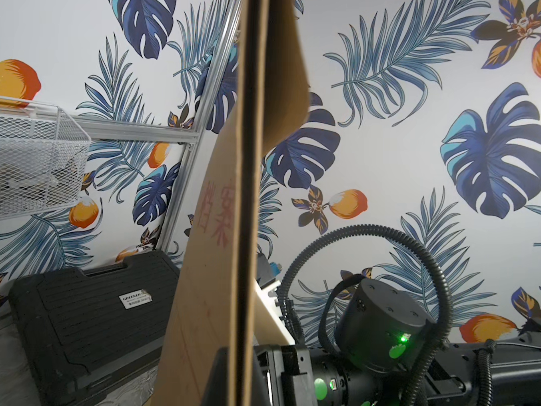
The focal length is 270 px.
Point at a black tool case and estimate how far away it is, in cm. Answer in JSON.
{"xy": [90, 324], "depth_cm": 52.4}
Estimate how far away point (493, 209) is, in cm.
56.4
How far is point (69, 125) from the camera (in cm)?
42.7
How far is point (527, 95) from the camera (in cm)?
51.3
